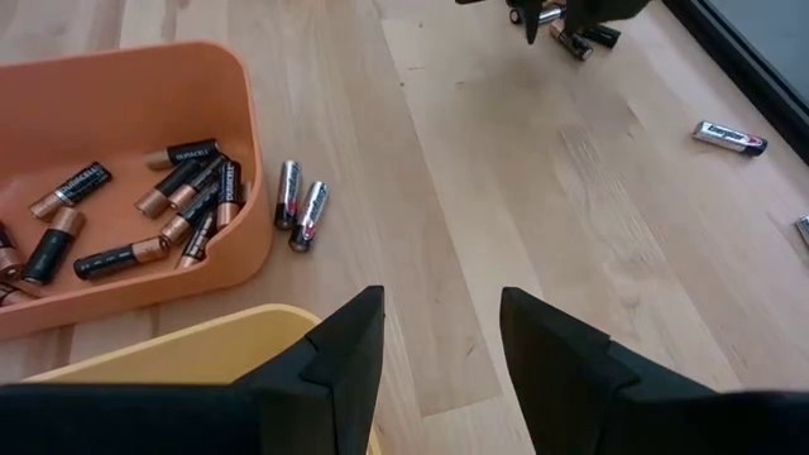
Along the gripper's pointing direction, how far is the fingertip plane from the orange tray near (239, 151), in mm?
~203 millimeters
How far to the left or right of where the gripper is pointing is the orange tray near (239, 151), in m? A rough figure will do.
left 0.13 meters
